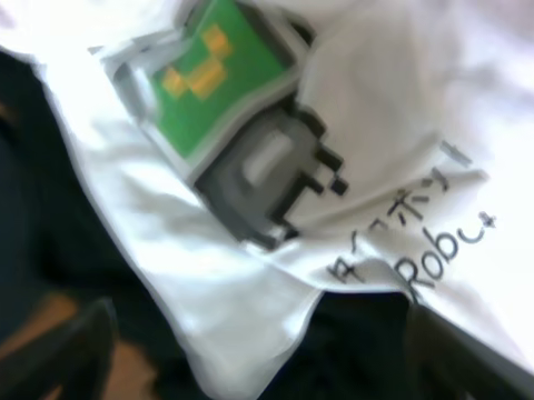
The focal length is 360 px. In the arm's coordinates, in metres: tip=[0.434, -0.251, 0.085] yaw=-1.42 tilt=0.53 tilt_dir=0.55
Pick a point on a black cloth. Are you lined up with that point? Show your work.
Black cloth: at (346, 365)
Spot straight below the gripper: (290, 290)
Error right in the image ≈ 0.022 m
Error up in the image ≈ -0.034 m
Image right, in the arm's axes = (cos(yaw), sin(yaw)) = (cos(-1.42), sin(-1.42)) = (0.150, -0.989)
Image up, in the arm's axes = (-sin(yaw), cos(yaw)) = (0.989, 0.150)
Move = error right · image right + error up · image up = 0.022 · (0.150, -0.989) + (-0.034) · (0.989, 0.150) = (-0.030, -0.027) m
New position = tip + move = (0.434, -0.251) + (-0.030, -0.027) = (0.404, -0.278) m
Distance to move = √((-0.030)² + (-0.027)²) = 0.040 m
Lined up (within 0.02 m)? 0.040 ≥ 0.02, so no
